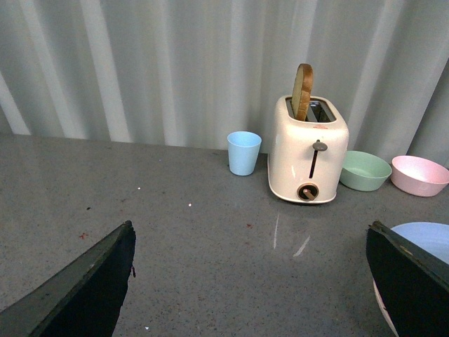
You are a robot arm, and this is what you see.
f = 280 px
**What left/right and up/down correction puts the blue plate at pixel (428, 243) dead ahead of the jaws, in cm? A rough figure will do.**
Right by 30 cm and down by 23 cm.

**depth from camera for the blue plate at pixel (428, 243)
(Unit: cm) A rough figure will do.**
About 42 cm.

